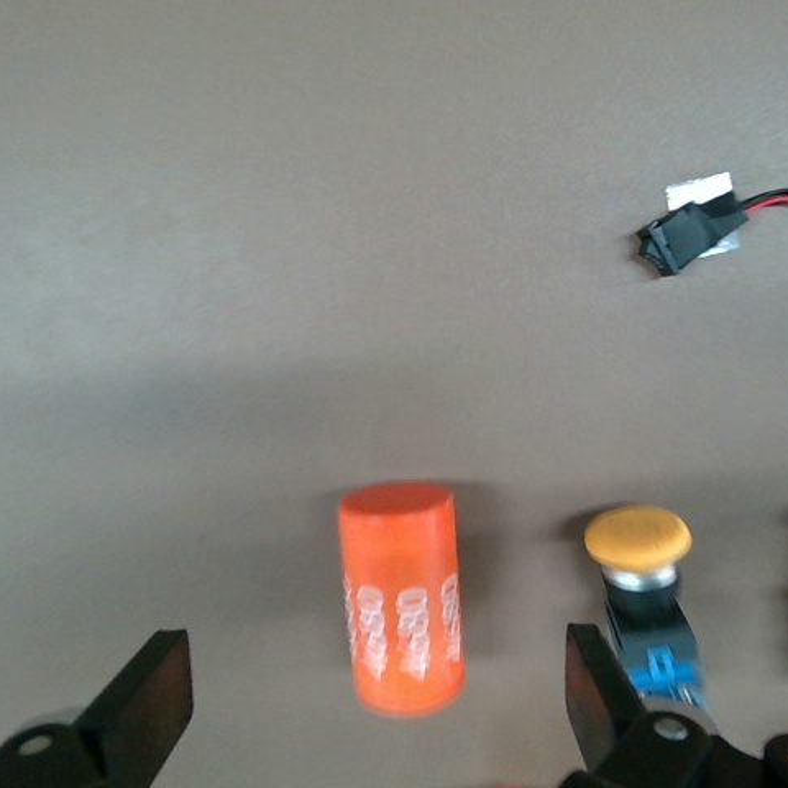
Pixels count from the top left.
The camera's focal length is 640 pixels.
Along the tool axis, the yellow button @ (641, 537) sits beyond the tool tip by 0.080 m.
The off-center distance of the yellow button @ (641, 537) from the gripper centerline is 0.094 m right.
